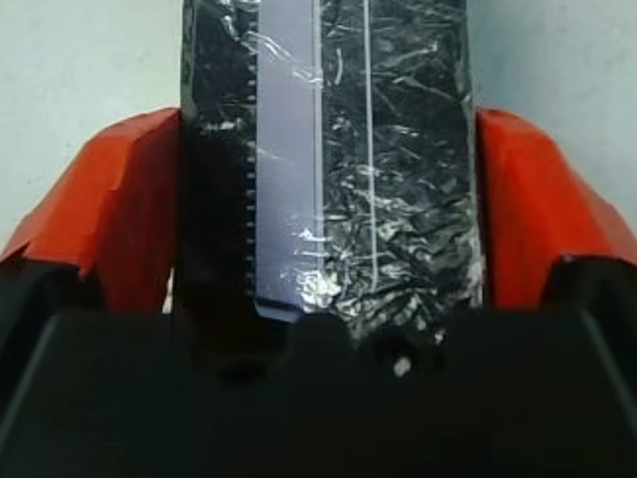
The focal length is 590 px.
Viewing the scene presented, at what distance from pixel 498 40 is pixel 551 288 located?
10.4 cm

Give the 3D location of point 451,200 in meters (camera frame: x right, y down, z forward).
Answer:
(0.024, -0.007, 0.104)

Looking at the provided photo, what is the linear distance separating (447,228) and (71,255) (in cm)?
6.1

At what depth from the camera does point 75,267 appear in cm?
7.9

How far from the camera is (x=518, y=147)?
0.329 feet

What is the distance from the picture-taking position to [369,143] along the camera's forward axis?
0.11 m

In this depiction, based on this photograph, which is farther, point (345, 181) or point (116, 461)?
point (345, 181)

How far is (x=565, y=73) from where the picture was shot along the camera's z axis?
6.29 inches

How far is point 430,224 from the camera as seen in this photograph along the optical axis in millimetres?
105

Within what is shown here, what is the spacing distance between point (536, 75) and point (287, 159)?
8.7cm

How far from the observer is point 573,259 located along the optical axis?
8.1 centimetres

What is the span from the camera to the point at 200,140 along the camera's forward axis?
4.69 inches

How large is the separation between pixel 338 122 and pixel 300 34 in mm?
20

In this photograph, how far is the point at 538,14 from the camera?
0.17 metres

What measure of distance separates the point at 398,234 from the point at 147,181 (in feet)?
0.15

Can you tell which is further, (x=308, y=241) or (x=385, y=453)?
(x=308, y=241)

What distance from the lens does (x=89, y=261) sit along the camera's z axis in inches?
3.17

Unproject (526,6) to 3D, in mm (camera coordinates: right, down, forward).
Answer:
(61, -68, 166)

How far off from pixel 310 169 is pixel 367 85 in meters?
0.02

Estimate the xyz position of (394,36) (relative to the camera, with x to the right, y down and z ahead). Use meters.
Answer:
(0.015, -0.039, 0.109)
